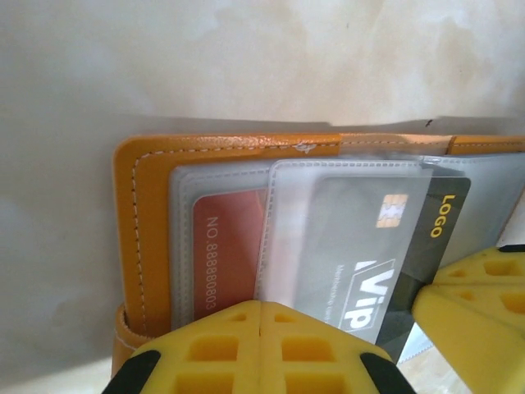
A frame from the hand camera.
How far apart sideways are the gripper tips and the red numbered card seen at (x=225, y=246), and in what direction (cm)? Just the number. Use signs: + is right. -0.8
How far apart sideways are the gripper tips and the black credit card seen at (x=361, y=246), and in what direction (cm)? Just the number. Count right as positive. +3.1
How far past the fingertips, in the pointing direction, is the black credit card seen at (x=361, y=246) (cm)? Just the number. 1.3
